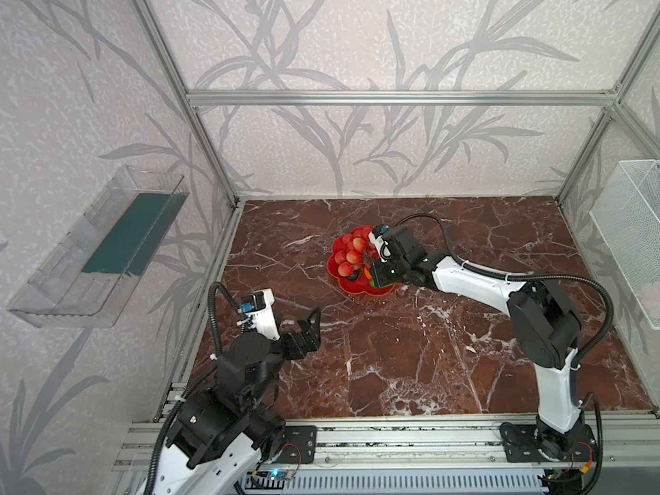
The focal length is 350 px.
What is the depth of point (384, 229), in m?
0.849
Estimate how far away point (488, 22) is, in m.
0.843
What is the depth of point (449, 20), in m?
0.837
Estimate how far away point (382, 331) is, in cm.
92.6
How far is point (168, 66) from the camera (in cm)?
87.0
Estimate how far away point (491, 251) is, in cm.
109.5
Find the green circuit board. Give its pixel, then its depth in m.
(275, 474), 0.720 m
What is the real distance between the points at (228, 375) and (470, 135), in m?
0.929
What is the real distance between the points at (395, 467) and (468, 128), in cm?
91.8
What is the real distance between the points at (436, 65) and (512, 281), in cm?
63.8
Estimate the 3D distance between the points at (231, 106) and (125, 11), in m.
0.299
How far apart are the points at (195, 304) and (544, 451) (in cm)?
97.8
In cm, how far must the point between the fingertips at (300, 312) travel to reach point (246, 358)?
22.4
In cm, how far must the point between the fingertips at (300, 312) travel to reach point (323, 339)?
23.0
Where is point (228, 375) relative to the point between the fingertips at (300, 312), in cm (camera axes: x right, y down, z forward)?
-4.9, 3.6, -22.3
